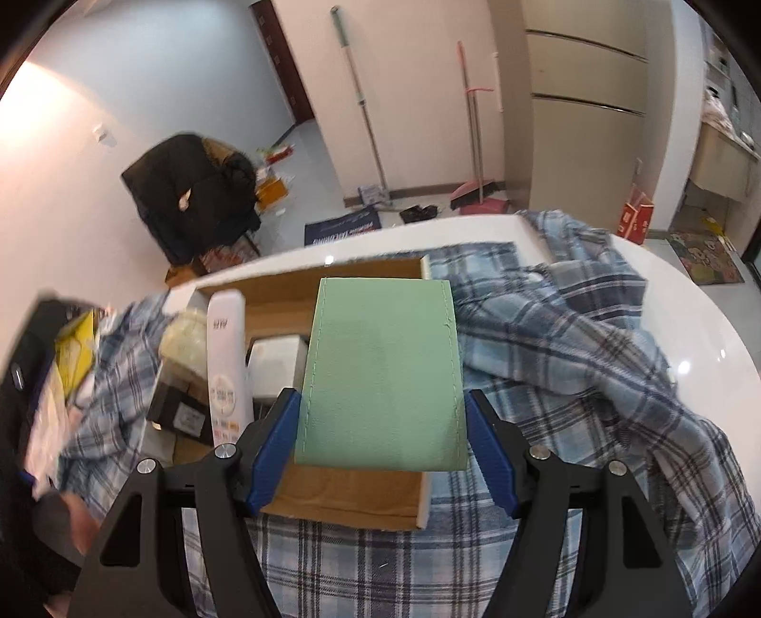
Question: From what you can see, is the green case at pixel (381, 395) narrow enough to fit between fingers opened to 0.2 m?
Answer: yes

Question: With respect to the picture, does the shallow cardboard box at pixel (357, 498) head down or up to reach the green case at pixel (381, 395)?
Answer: up

